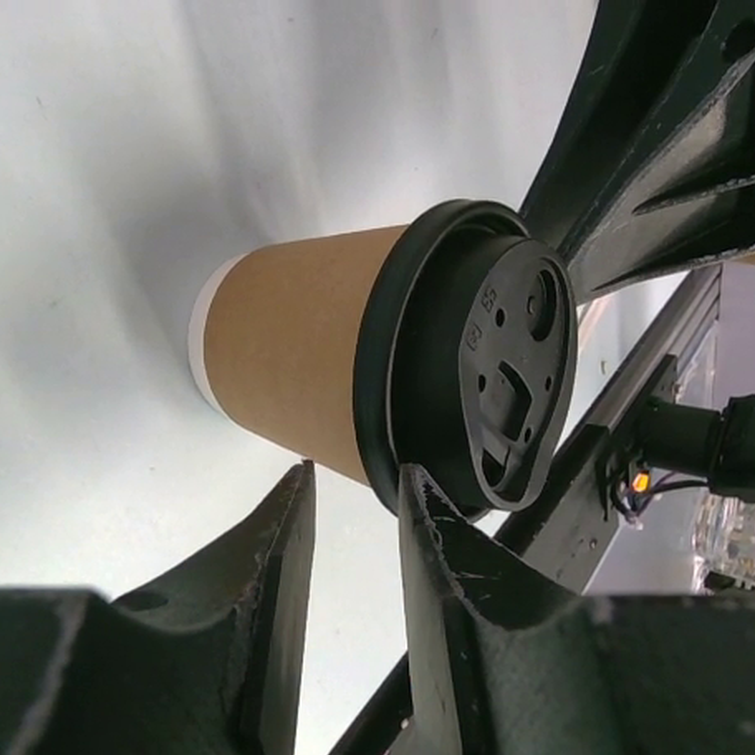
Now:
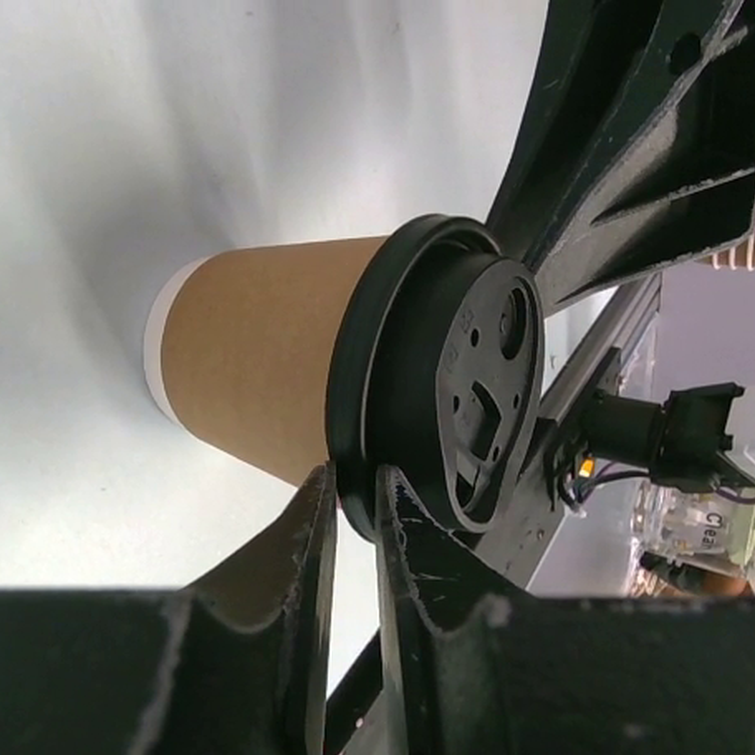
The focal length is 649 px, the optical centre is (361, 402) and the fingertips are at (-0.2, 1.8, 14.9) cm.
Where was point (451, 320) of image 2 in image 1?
[473, 298]
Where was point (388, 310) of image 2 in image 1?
[410, 290]
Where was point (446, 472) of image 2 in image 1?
[471, 447]
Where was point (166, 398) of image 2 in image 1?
[209, 386]
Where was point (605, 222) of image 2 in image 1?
[648, 211]
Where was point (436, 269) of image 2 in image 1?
[460, 251]
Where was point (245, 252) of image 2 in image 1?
[283, 245]
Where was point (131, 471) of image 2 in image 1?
[178, 452]
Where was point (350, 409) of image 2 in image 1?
[375, 388]
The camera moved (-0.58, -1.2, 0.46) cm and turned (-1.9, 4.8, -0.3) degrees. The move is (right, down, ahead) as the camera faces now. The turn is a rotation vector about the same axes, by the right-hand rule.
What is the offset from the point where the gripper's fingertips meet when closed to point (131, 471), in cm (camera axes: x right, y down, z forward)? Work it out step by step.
In image 1: (178, 452)
Lens distortion: small
With the camera's turn undone = (178, 452) rotated by (1.9, -4.8, 0.3) degrees = (118, 430)
Parallax in y = 430 - 471 = -41 px
Pixels from centre = 430 - 402 = 28 px
Depth = (focal length * move down - pixels from centre * move ahead) / parallax = (649 * (-1.2) - 28 * 0.46) / (-41) = (-778.8 - 12.88) / (-41) = -791.68 / (-41) = 19.3 cm
Right of the camera = (x - centre x) * depth / focal length = (131 - 361) * 19.3 / 649 = -6.8 cm
Down from the camera = (y - centre y) * depth / focal length = (471 - 402) * 19.3 / 649 = 2.1 cm
Offset = (right, down, depth) - fingertips = (-6.8, 2.1, 19.3) - (-0.2, 1.8, 14.9) = (-6.6, 0.3, 4.4) cm
Between the fingers? no
